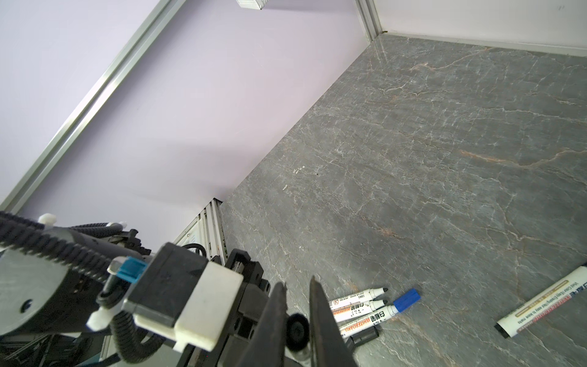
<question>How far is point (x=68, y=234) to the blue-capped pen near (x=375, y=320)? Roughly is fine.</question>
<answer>Approx. 33 cm.</answer>
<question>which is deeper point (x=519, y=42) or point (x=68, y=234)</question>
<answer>Point (x=519, y=42).</answer>
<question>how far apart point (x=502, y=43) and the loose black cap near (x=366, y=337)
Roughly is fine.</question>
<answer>Approx. 52 cm.</answer>
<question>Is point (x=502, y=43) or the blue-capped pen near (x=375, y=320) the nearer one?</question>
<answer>The blue-capped pen near (x=375, y=320).</answer>
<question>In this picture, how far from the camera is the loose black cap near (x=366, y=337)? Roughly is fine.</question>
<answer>Approx. 28 cm.</answer>
